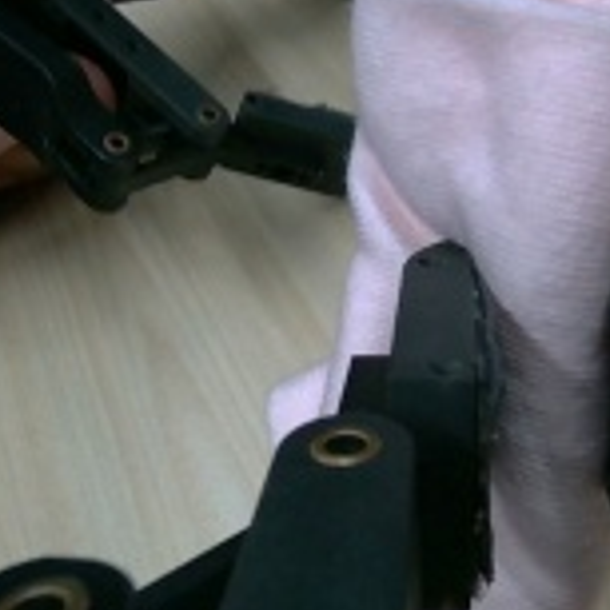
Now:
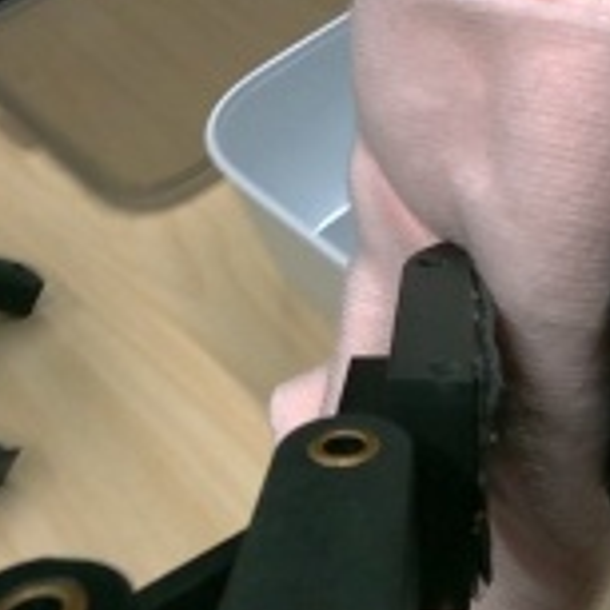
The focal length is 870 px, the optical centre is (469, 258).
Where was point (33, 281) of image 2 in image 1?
out of view
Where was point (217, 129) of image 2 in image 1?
out of view
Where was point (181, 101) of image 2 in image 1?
out of view
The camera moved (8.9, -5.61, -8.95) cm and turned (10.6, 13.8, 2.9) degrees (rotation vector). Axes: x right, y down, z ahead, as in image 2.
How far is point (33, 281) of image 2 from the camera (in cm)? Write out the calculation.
In image 1: out of view, so can't triangulate
Estimated depth ≈ 34.8 cm
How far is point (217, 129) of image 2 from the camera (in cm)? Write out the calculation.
In image 1: out of view, so can't triangulate
Estimated depth ≈ 29.9 cm
